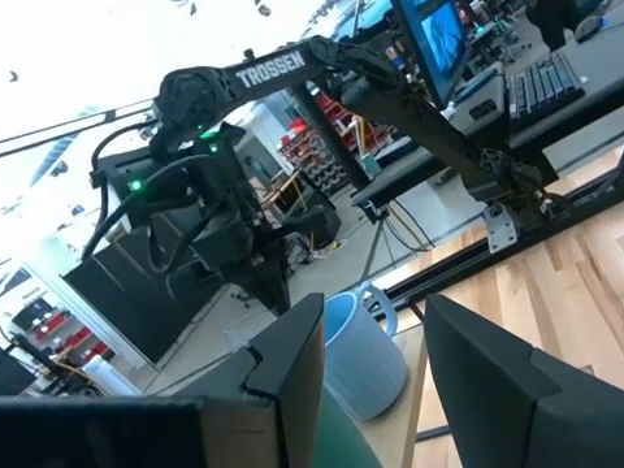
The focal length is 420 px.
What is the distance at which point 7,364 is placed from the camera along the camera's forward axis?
2800mm

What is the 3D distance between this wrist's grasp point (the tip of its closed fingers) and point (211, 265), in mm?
322

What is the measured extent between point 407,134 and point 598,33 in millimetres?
1006

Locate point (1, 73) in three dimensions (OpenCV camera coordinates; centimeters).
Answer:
(-212.5, -110.4, 301.4)

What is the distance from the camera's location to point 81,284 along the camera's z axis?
480.8cm

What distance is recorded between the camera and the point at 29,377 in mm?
2868

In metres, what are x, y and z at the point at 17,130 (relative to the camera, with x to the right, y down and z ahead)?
(-2.163, -0.761, 3.219)

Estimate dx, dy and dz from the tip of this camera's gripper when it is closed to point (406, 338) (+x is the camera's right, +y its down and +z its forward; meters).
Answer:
(0.083, 0.091, 0.331)

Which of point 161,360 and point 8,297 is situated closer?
point 8,297

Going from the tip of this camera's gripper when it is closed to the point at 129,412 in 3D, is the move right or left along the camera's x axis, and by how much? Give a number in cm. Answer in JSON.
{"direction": "left", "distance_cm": 3.2}

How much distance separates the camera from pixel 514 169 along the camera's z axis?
632 mm

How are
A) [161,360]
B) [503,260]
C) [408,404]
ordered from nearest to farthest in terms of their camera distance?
[408,404]
[503,260]
[161,360]

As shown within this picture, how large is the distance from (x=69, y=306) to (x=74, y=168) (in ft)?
4.660

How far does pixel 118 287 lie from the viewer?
5.021 m

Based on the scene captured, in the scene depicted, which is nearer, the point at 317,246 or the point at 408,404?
the point at 408,404

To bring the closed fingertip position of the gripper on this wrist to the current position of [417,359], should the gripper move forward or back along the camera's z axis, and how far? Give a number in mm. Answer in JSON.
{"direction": "forward", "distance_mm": 288}

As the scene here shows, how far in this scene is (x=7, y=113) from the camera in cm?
311.5

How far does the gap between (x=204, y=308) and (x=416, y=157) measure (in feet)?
16.183

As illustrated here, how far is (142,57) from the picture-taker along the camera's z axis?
12.613ft

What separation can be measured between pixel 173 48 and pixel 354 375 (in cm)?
423.7

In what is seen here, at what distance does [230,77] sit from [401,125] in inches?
9.61

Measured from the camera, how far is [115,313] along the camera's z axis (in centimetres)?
493.2

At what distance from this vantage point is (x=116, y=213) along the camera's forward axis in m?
0.387

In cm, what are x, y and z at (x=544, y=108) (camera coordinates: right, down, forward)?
(51.6, -27.9, 90.2)

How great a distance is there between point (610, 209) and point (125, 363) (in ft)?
17.256

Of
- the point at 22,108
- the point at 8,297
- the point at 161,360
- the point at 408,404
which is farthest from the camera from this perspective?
the point at 161,360

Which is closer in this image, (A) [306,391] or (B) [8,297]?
(A) [306,391]
